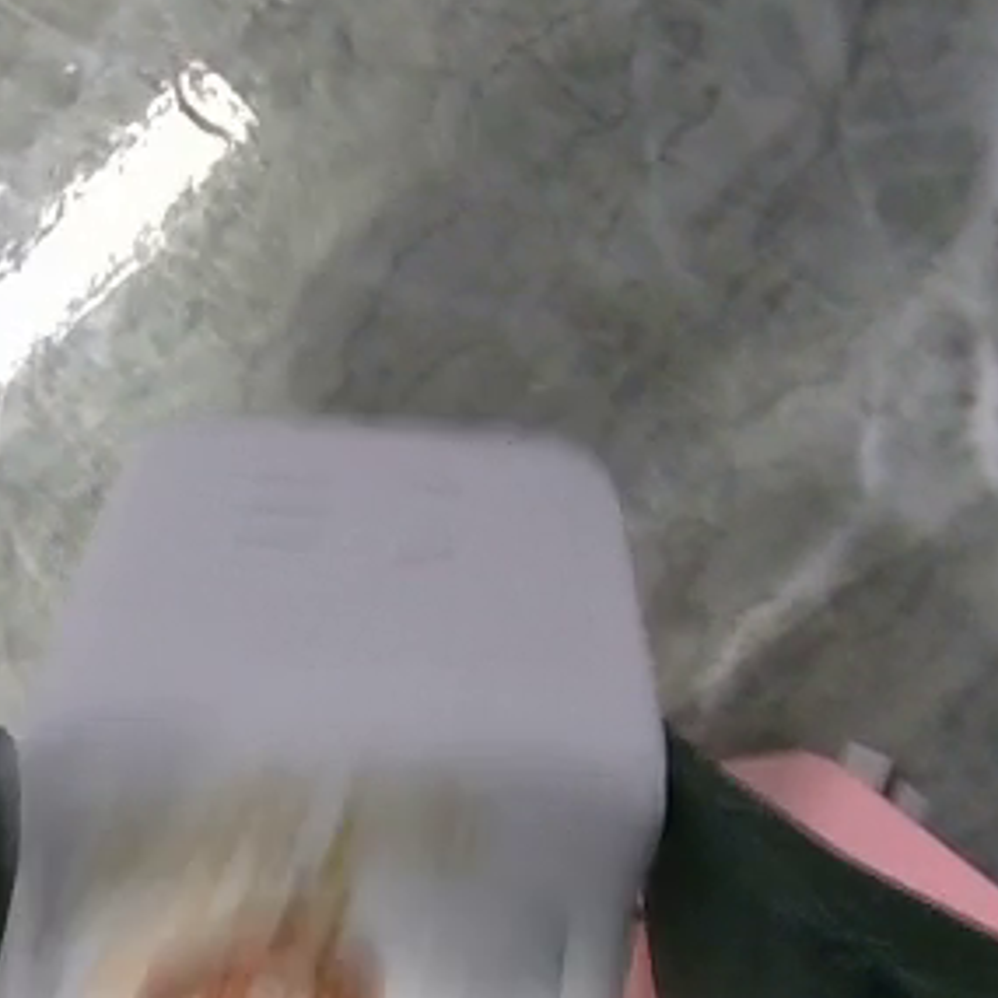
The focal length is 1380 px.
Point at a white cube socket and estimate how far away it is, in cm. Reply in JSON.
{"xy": [323, 600], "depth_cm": 13.8}
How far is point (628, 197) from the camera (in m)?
0.175
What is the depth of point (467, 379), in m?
0.190
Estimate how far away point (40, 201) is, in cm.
18.5
